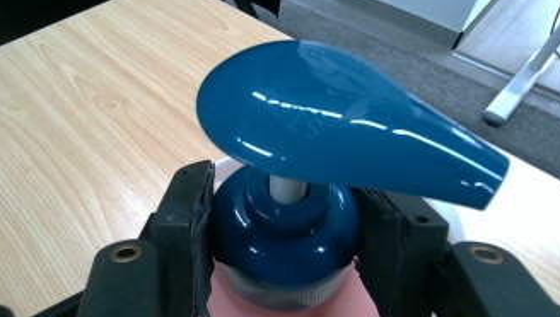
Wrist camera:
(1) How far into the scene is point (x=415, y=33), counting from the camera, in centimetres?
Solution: 157.9 centimetres
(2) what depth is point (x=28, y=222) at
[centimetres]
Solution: 25.1 centimetres
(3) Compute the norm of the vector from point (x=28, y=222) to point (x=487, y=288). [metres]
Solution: 0.287 metres
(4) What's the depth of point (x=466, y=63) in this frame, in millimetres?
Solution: 1492 millimetres
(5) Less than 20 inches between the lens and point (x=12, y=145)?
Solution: yes
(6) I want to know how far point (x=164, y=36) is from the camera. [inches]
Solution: 16.0 inches
